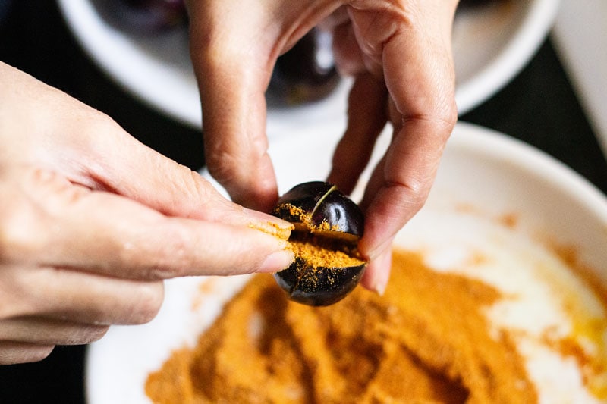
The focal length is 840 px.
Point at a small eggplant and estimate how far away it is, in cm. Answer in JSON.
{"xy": [321, 243], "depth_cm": 35.5}
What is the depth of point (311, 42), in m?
0.474
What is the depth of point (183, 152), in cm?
49.5
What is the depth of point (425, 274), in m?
0.439
